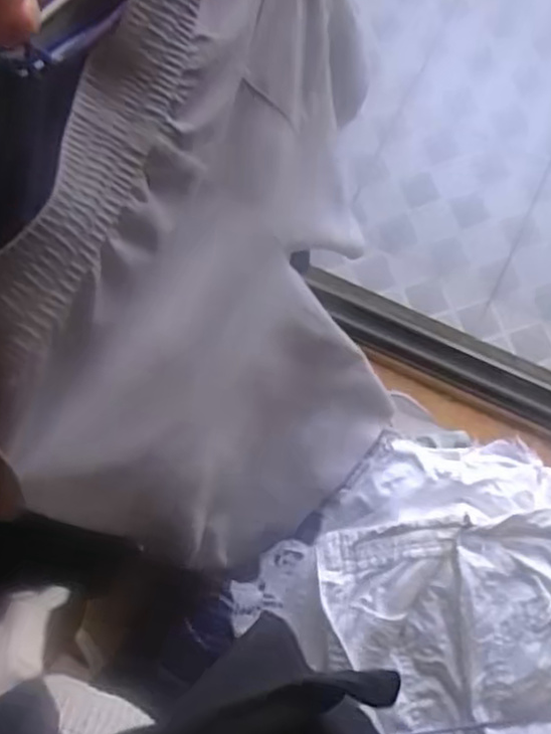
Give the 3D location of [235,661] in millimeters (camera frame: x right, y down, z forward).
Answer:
(-33, 253, 676)

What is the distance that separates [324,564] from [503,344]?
0.689 metres

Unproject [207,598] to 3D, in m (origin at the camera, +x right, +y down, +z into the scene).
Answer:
(-0.070, 0.244, 0.827)

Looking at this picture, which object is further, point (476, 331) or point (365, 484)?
point (476, 331)

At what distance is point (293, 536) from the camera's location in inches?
32.95

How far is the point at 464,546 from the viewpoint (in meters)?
0.774

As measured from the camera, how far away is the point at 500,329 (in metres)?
1.339

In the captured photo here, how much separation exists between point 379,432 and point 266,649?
26.0 centimetres

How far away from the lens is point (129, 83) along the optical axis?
43.1 cm

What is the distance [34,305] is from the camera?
16.43 inches

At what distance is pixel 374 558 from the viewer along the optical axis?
78.4 centimetres

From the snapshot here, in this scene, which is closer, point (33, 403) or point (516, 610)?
point (33, 403)

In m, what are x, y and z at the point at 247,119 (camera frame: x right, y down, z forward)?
(-0.020, -0.182, 0.558)

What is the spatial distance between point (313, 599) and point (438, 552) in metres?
0.144

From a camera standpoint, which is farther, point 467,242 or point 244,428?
point 467,242

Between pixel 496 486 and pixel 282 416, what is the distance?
0.832ft

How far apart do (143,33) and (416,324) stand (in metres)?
0.997

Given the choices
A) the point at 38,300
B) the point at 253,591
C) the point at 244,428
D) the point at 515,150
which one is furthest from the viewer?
the point at 515,150

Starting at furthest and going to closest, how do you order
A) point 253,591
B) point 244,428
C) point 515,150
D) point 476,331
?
point 515,150 → point 476,331 → point 253,591 → point 244,428

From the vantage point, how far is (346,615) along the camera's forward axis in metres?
0.776

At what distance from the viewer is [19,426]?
0.434 meters

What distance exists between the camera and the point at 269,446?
761mm

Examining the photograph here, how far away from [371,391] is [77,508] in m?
0.387
